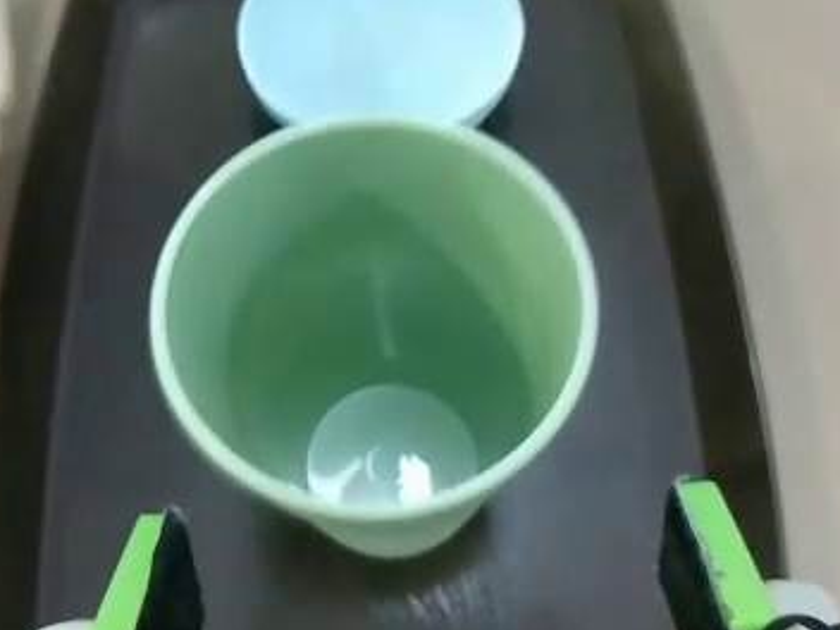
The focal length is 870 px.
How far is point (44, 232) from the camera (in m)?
0.346
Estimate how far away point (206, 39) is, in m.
0.409
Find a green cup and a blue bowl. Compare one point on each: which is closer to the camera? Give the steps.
Green cup: pixel (371, 328), depth ≈ 27.4 cm
Blue bowl: pixel (380, 27), depth ≈ 34.1 cm
Depths: 27.4 < 34.1
Answer: green cup
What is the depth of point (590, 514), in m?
0.296
